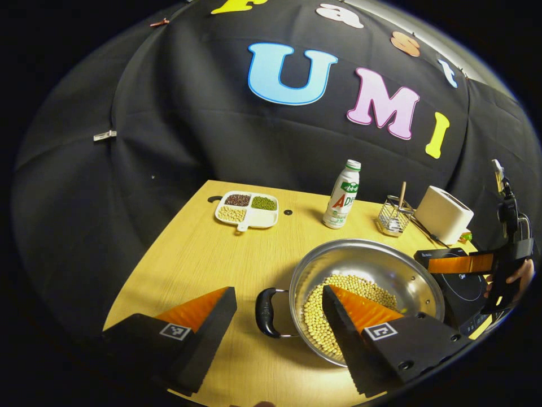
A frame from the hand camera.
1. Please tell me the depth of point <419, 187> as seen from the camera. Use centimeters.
Close to 69.5 centimetres.
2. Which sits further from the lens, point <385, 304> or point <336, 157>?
That's point <336, 157>.
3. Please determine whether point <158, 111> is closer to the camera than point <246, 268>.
no
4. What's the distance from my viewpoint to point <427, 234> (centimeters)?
Depth: 48.2 centimetres.
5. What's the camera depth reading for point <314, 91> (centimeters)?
It's roughly 50.7 centimetres from the lens.
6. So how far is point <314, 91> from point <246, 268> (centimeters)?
About 64.6 centimetres.
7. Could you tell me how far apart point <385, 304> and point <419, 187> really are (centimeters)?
I'd say 78.4 centimetres.
